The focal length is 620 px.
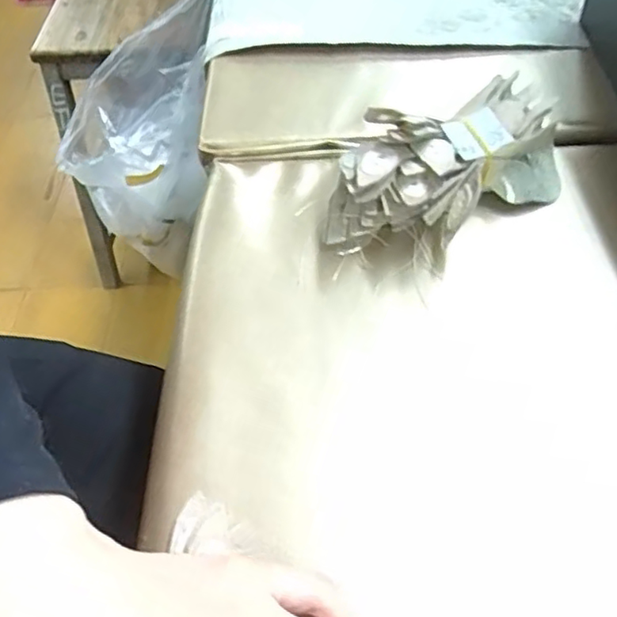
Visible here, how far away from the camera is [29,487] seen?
0.22 metres

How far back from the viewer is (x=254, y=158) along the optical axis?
416 millimetres

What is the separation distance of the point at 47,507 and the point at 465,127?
0.940 feet

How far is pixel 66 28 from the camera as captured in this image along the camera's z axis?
0.93 m

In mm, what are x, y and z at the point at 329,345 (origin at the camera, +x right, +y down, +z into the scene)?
(11, 20, 334)

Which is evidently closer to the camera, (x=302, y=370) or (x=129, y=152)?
(x=302, y=370)

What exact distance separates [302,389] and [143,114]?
39.6 cm

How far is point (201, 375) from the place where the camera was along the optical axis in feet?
1.06

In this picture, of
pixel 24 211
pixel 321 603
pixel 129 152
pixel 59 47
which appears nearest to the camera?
pixel 321 603

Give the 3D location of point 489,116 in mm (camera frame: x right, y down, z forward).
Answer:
(103, -109, 354)

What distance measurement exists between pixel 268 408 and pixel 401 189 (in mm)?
135

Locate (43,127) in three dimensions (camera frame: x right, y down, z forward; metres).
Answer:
(-0.669, -0.459, 1.568)

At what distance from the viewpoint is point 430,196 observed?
12.94 inches

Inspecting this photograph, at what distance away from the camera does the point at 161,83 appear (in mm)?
600

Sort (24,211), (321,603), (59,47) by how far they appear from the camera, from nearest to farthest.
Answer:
1. (321,603)
2. (59,47)
3. (24,211)

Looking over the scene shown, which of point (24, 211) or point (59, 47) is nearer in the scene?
point (59, 47)

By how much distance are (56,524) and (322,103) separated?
315mm

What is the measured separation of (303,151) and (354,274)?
4.14 inches

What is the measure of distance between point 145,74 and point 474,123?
1.220 ft

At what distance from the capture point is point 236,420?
31.0 centimetres

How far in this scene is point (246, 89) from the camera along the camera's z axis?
1.493 feet

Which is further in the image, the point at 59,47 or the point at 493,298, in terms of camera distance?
the point at 59,47

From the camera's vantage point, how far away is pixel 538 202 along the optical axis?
0.37m
